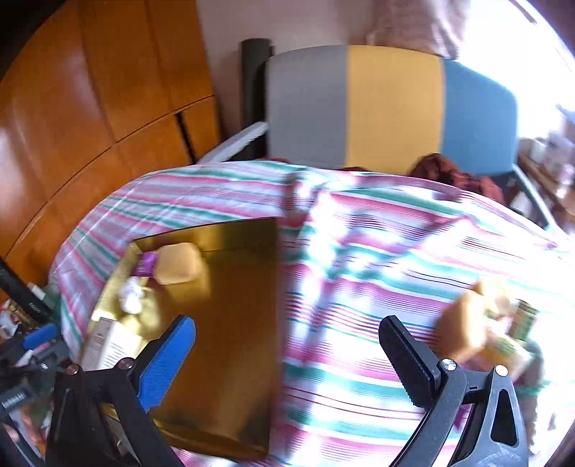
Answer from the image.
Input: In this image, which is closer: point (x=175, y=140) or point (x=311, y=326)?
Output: point (x=311, y=326)
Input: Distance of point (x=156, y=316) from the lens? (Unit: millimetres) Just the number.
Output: 268
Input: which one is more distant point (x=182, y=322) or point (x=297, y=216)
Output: point (x=297, y=216)
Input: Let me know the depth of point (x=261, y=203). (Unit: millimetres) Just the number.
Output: 406
